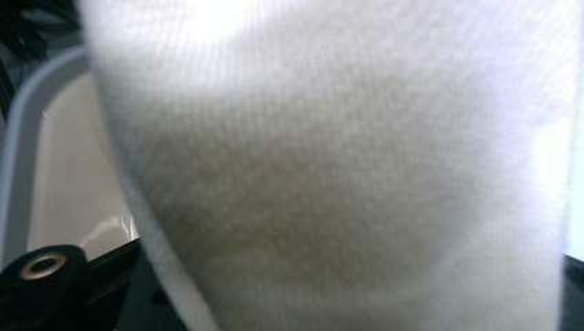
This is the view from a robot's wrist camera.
Q: How much distance separates the camera from the weave located at (x=331, y=179)?
[A] 0.023 meters [B] 0.010 meters [C] 0.049 meters
A: [C]
Q: From the camera, how far is point (x=36, y=266)?
[A] 0.036 meters [B] 0.063 meters
A: [B]
Q: Point (x=65, y=272) is how far from the camera?
[A] 0.245 meters [B] 0.154 meters [C] 0.097 meters [D] 0.061 meters
A: [D]
